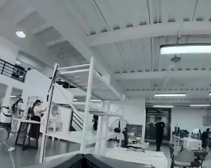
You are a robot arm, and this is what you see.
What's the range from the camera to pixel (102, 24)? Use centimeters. 203.4 cm.
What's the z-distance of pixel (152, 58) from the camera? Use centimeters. 298.1 cm.
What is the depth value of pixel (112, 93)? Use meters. 2.367 m.
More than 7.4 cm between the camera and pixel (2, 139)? Yep.
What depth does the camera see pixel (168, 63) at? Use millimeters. 3131 mm.
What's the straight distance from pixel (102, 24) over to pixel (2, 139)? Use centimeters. 221.9 cm.
